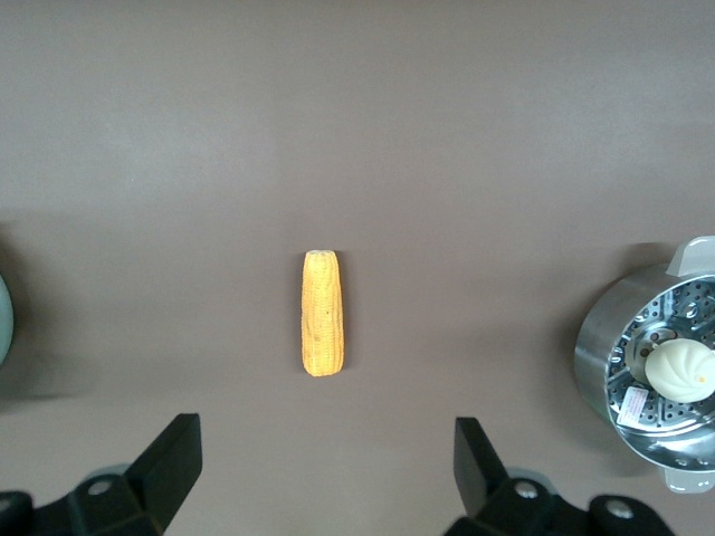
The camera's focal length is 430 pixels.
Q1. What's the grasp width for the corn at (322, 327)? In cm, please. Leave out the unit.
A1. 5.1

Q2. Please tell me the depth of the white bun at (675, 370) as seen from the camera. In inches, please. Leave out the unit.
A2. 20.5

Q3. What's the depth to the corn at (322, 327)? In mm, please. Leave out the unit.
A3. 512

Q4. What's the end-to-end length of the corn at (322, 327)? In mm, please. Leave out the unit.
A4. 153

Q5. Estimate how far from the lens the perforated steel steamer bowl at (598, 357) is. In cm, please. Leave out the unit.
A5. 49.8

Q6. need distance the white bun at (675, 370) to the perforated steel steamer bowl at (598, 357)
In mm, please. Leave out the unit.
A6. 111

